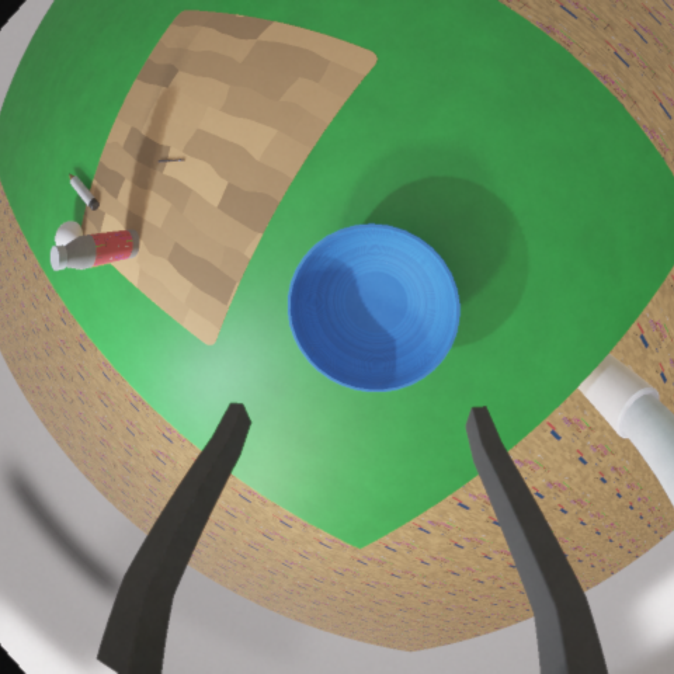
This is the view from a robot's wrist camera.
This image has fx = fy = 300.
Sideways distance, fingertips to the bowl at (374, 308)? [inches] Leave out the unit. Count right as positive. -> 0.2
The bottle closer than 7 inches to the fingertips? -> no
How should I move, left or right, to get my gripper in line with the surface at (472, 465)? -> right
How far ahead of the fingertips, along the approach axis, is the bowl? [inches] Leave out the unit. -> 8.0
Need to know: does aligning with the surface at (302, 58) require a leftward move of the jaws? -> yes
